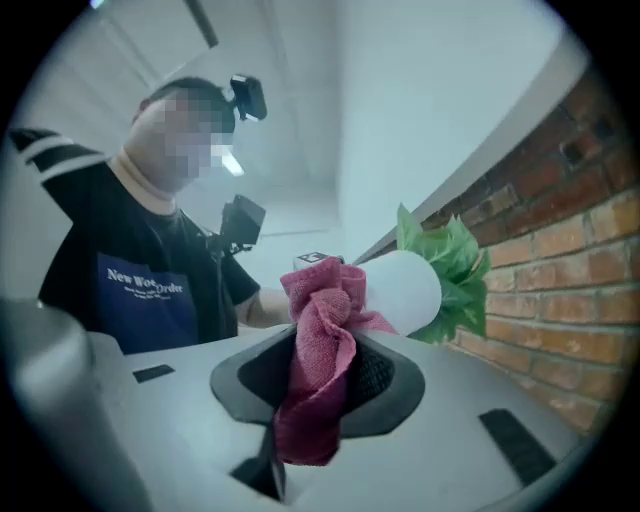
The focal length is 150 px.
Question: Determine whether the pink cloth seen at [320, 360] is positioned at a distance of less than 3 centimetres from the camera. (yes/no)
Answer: no

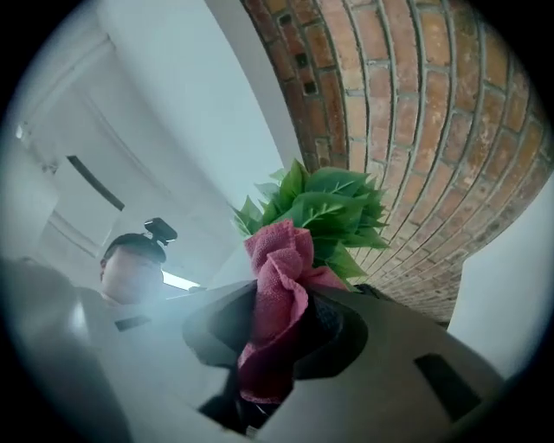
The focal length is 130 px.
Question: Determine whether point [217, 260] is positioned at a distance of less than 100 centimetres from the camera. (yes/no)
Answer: no

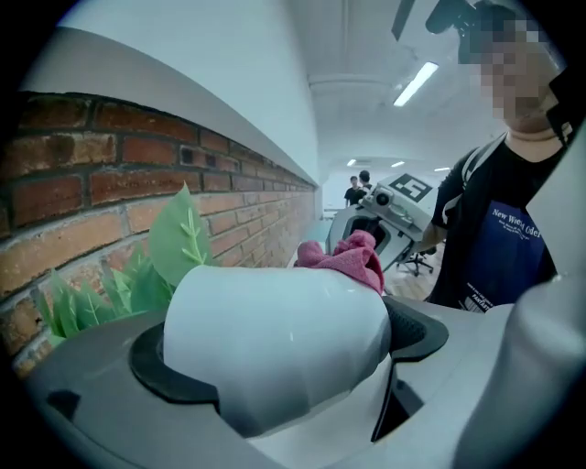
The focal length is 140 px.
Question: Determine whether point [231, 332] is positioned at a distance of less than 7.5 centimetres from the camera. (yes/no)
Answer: yes

